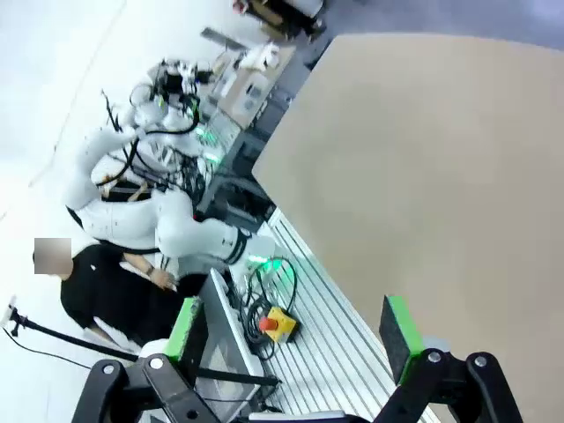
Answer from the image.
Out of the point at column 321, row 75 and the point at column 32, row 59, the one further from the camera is the point at column 32, row 59.
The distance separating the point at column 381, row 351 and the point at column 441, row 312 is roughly 253 mm.
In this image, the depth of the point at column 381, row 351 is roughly 618 mm.
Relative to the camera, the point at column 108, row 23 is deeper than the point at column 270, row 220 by 1898 mm.
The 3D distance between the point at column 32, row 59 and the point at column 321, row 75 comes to 4275 mm.
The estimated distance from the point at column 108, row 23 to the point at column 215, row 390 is 4236 mm.
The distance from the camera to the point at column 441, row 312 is 413 mm.
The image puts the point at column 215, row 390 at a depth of 966 mm.
